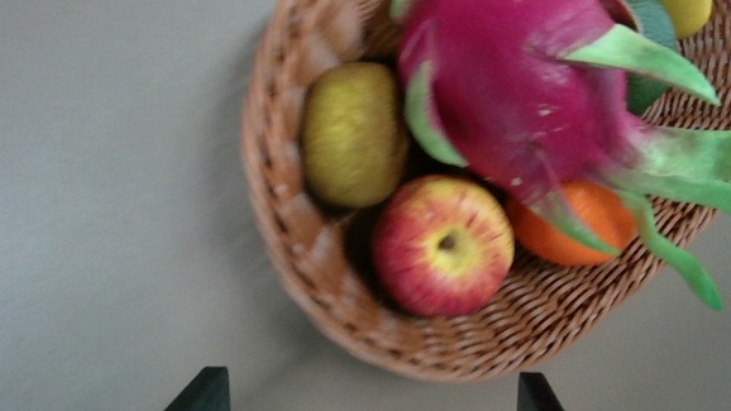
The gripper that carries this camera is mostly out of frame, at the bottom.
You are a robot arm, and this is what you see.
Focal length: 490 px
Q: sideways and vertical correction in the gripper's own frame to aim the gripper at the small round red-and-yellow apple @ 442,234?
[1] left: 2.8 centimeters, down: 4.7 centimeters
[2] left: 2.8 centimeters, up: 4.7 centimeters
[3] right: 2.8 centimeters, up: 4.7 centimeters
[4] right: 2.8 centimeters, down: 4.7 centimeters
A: 3
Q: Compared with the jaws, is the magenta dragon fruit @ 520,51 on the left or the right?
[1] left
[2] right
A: 2
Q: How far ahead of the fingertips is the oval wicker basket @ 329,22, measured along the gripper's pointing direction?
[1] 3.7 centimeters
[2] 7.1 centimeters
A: 2
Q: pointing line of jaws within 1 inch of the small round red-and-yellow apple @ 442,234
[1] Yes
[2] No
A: 2
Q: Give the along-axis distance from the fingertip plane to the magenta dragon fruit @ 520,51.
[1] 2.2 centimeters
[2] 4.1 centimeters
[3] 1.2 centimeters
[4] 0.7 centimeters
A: 2
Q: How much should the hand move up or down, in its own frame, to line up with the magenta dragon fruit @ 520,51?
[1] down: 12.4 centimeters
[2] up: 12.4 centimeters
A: 2
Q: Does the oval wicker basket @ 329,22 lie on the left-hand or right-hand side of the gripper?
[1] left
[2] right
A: 1
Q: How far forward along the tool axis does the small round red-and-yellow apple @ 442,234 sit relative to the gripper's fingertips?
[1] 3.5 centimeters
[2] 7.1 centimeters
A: 2
